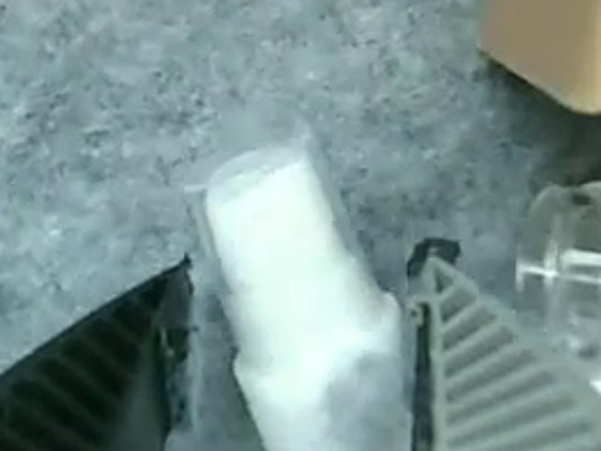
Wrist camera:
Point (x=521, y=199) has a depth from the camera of 0.135 m.
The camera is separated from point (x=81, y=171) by 0.132 m.
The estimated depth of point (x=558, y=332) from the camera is 0.120 m.
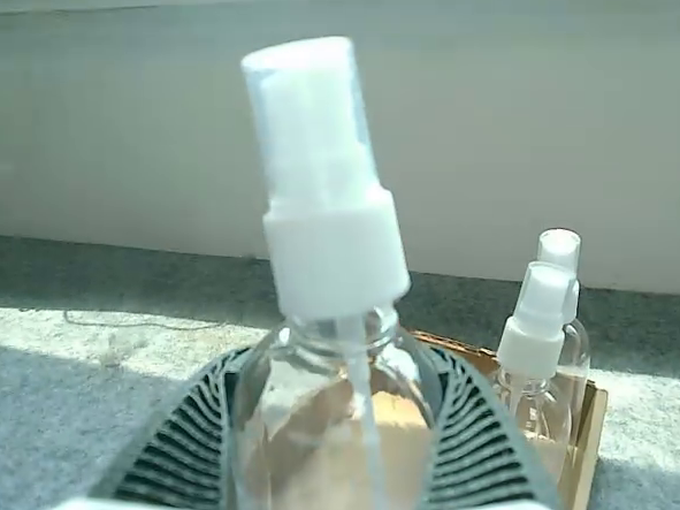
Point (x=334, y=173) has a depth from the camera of 0.087 m.
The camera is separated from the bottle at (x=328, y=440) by 0.093 m.
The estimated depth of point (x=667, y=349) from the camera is 0.368 m.
